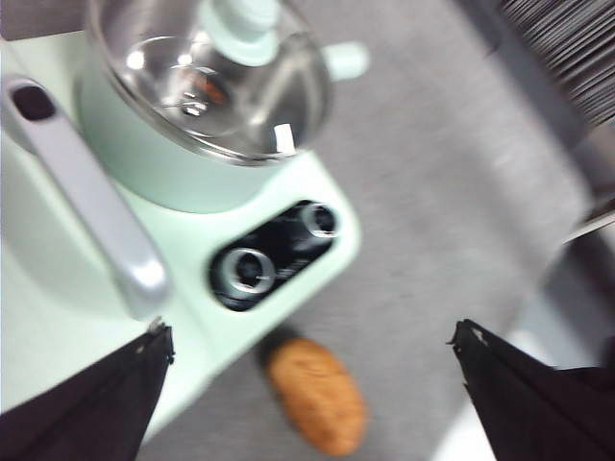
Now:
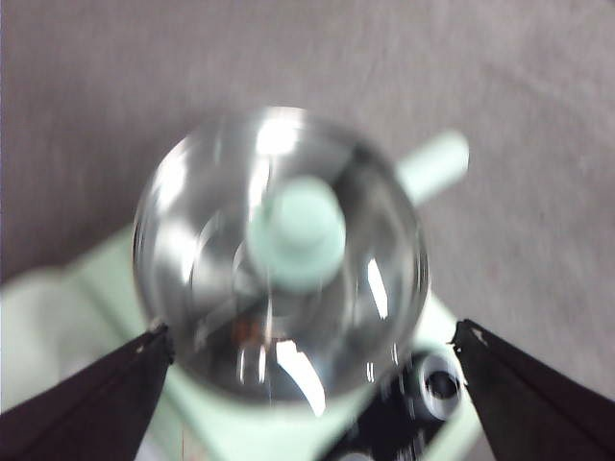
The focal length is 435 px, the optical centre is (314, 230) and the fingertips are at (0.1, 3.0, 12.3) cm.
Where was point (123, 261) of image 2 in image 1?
[48, 51]
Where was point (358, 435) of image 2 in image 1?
[253, 240]
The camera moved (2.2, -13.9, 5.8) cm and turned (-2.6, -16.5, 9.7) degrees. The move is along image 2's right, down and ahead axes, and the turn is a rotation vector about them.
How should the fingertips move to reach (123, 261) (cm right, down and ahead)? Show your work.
In image 1: (48, 51)
Lens distortion: small
With the camera's turn undone = (48, 51) rotated by (2.6, 16.5, -9.7) degrees = (171, 84)
Shift in y = 84 - 261 = -177 px
Pixels from centre = 84 - 230 = -146 px
Depth = (focal length * move down - pixels from centre * move ahead) / shift = (435 * (-13.9) - (-146) * 5.8) / (-177) = (-6046.5 - (-846.8)) / (-177) = -5199.7 / (-177) = 29.4 cm
Right of the camera = (x - centre x) * depth / focal length = (123 - 314) * 29.4 / 435 = -12.9 cm
Down from the camera = (y - centre y) * depth / focal length = (261 - 230) * 29.4 / 435 = 2.1 cm
From the fingertips = (right, down, depth) - fingertips = (-12.9, 2.1, 29.4) - (0.1, 3.0, 12.3) = (-13.0, -0.9, 17.1) cm
If I closed now, would that point be between the fingertips? no
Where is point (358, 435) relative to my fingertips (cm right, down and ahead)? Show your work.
In image 1: (253, 240)
Lens distortion: small
With the camera's turn undone = (253, 240) rotated by (2.6, 16.5, -9.7) degrees = (379, 220)
Shift in y = 220 - 435 = -215 px
Pixels from centre = 220 - 230 = -10 px
Depth = (focal length * move down - pixels from centre * move ahead) / shift = (435 * (-13.9) - (-10) * 5.8) / (-215) = (-6046.5 - (-58)) / (-215) = -5988.5 / (-215) = 27.9 cm
Right of the camera = (x - centre x) * depth / focal length = (358 - 314) * 27.9 / 435 = 2.8 cm
Down from the camera = (y - centre y) * depth / focal length = (435 - 230) * 27.9 / 435 = 13.1 cm
From the fingertips = (right, down, depth) - fingertips = (2.8, 13.1, 27.9) - (0.1, 3.0, 12.3) = (2.7, 10.1, 15.6) cm
If I closed now, would that point be between the fingertips? no
